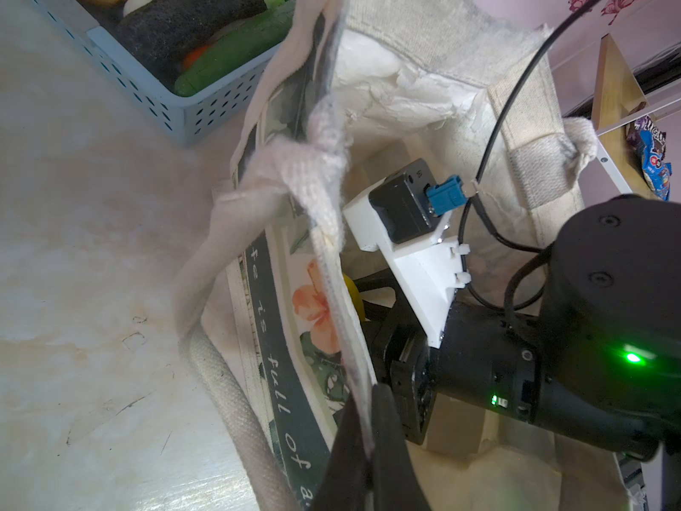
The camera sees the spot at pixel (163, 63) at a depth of 22.9 cm.
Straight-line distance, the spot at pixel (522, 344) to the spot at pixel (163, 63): 31.1 cm.
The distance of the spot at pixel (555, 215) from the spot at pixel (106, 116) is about 36.1 cm.
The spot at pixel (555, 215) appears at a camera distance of 17.3 cm.
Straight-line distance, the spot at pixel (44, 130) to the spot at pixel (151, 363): 18.9 cm.
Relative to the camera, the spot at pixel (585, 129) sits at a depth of 15.1 cm.
